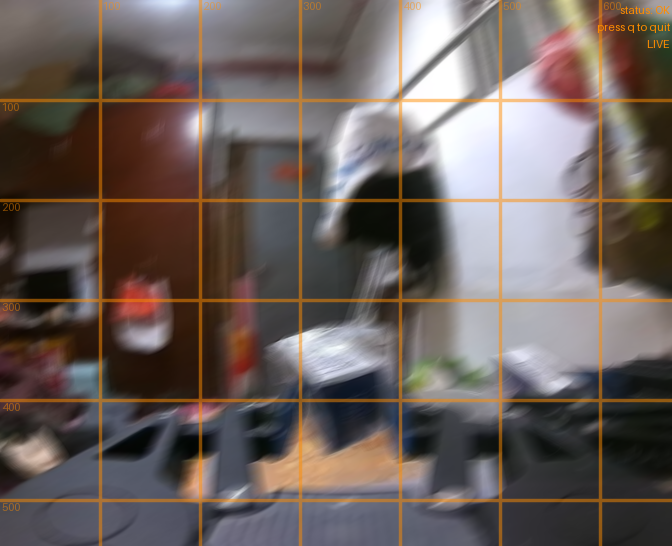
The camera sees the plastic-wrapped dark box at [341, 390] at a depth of 5.0 in.
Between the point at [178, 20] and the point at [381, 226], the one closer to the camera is the point at [381, 226].
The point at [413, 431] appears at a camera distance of 4.0 in.
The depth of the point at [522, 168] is 38.6 in.
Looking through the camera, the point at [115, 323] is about 84.6 in away.
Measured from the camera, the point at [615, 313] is 25.7 in away.
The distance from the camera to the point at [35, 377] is 40.2 in.
